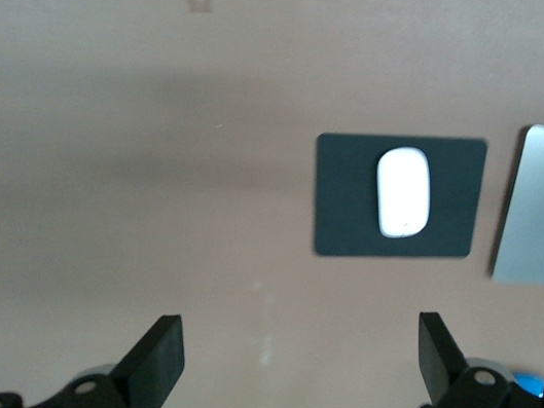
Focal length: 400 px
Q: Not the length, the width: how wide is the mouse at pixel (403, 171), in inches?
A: Just about 2.4 in.
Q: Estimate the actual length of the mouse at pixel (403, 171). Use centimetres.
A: I make the mouse at pixel (403, 171) about 11.0 cm.
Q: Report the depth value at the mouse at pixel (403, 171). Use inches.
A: 18.5 in.
